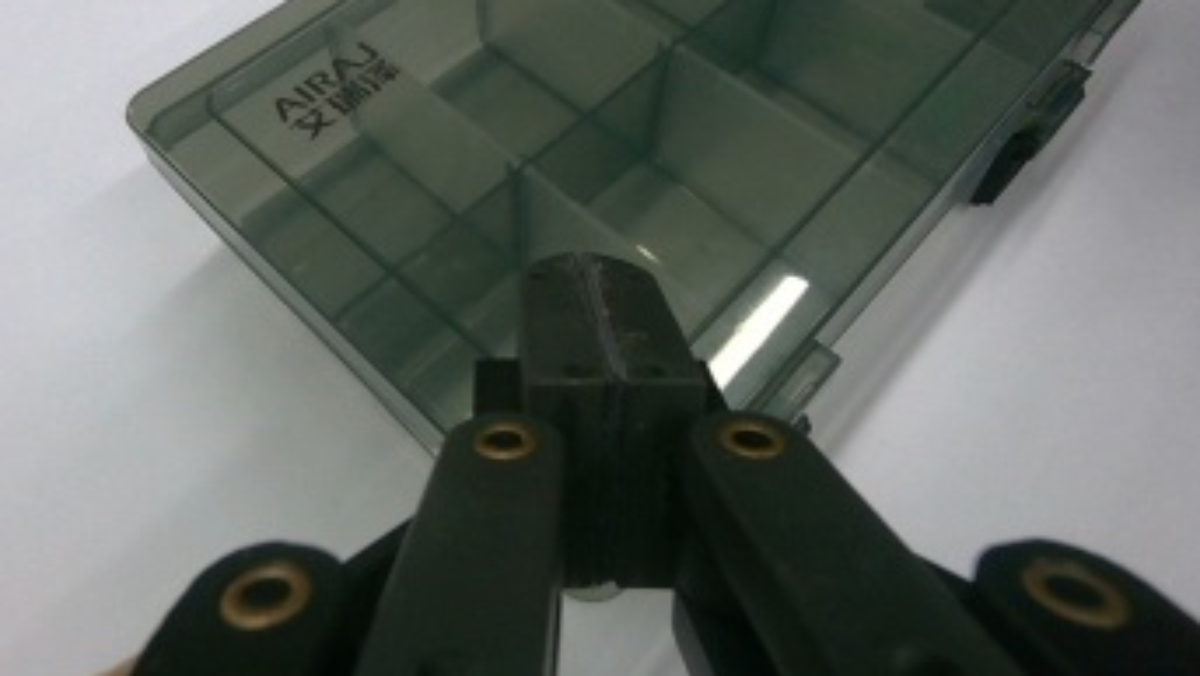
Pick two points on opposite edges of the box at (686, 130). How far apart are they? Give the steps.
Actual size ≈ 20.3 cm
Edges: (166, 172), (1077, 100)
Size in pixels = √((1077 − 166)² + (172 − 100)²) = 914 px
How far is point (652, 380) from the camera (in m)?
0.08
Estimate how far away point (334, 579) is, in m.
0.06
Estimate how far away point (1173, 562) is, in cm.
15.3
